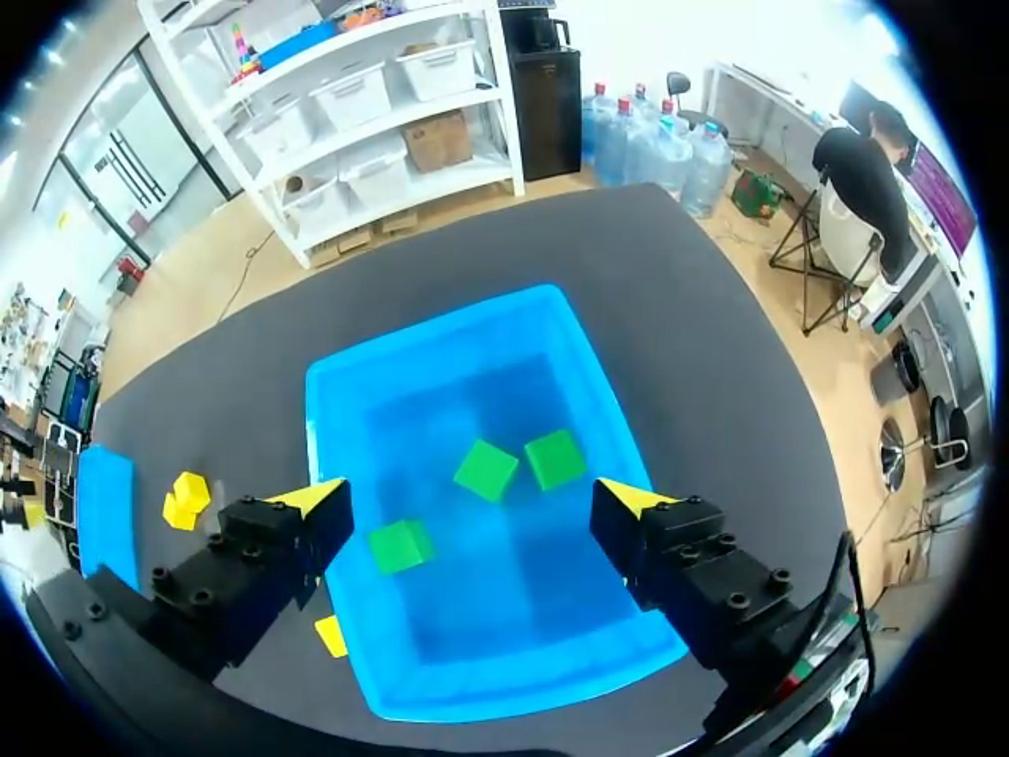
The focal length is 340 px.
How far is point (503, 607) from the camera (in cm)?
17.6
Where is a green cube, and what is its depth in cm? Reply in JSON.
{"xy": [489, 469], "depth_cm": 19.0}
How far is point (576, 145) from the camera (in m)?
1.307
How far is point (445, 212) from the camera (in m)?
1.446
